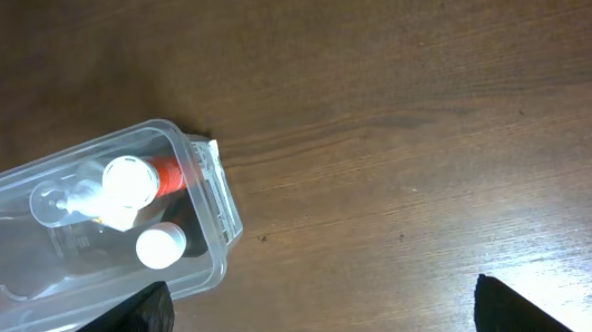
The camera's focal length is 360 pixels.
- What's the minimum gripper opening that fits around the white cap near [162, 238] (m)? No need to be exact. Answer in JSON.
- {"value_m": 0.03}
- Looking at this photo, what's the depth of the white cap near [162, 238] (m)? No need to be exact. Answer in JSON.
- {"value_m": 0.25}
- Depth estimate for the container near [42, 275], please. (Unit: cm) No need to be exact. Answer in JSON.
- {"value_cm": 39}
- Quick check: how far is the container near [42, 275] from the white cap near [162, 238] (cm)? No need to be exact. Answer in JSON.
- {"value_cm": 25}
